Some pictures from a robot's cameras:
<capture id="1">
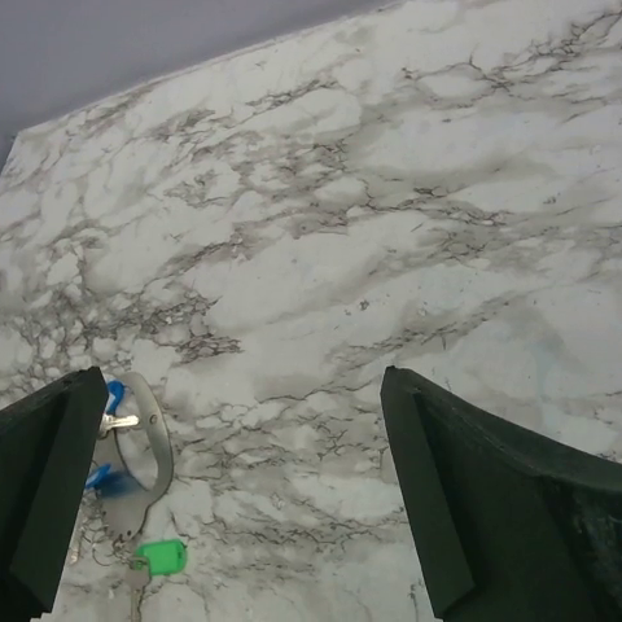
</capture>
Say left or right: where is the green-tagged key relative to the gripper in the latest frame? left
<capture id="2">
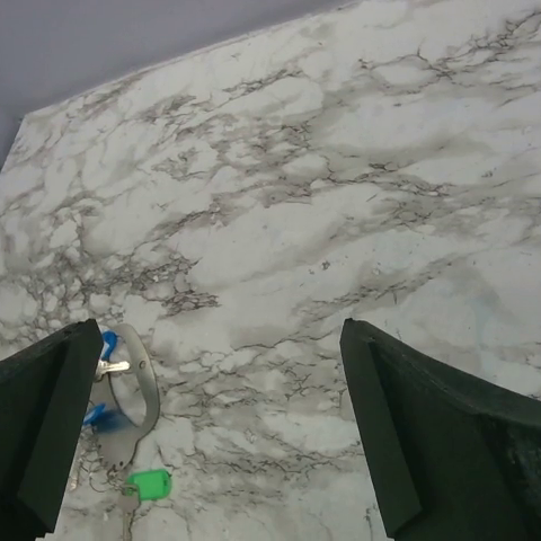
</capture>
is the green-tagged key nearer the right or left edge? left
